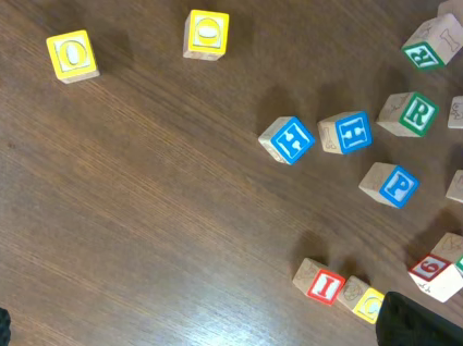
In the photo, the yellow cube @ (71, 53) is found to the left of the gripper.
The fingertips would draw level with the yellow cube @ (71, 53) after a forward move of 8.3 inches.
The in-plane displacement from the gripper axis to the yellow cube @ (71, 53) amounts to 3.2 inches to the left and 2.1 inches up.
